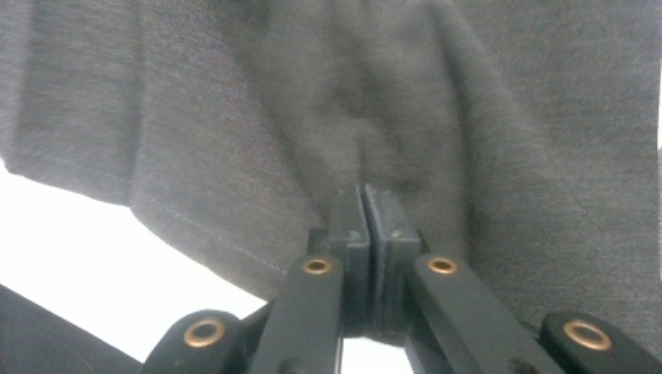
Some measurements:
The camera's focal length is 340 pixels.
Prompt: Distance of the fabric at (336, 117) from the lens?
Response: 6.5 inches

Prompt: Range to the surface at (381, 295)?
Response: 3.3 inches

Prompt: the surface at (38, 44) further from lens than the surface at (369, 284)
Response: yes

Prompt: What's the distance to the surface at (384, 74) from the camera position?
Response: 6.4 inches

